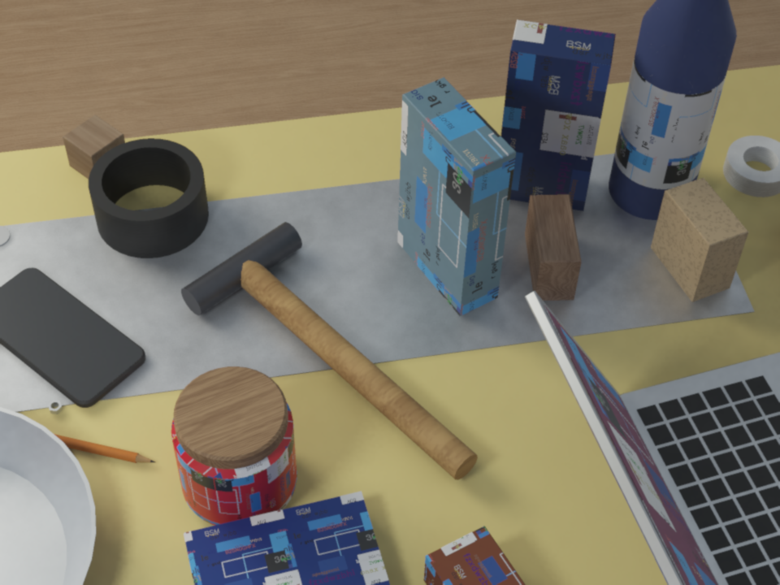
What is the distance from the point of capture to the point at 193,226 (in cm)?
115.7

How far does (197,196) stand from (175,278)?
72 millimetres

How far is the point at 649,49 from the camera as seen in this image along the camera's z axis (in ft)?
3.507

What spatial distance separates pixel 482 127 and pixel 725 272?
10.23 inches

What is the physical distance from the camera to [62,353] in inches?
42.58

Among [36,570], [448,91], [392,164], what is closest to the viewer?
[36,570]

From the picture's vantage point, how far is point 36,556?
972mm

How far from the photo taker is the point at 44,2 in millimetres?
2593

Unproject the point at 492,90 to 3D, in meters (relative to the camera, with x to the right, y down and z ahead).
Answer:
(0.188, -0.369, 2.455)

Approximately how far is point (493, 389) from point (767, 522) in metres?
0.233

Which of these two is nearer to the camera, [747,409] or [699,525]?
[699,525]

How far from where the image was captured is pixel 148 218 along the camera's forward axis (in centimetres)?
112.2

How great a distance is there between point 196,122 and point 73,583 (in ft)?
5.087

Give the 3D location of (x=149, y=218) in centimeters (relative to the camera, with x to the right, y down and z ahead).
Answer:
(-20.1, -6.2, 112.2)

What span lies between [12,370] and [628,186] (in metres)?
0.546

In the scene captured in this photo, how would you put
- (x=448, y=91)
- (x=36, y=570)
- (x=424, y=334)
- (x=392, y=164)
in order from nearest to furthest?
1. (x=36, y=570)
2. (x=448, y=91)
3. (x=424, y=334)
4. (x=392, y=164)

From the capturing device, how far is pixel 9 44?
2.513 m

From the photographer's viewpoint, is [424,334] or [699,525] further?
[424,334]

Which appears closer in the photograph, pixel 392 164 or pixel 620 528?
pixel 620 528

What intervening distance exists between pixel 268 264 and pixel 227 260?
0.116 feet

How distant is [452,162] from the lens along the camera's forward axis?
1012mm

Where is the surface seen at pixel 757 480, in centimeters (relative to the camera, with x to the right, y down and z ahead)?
(27.8, 14.2, 101.3)

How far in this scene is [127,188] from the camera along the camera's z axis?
1202 millimetres
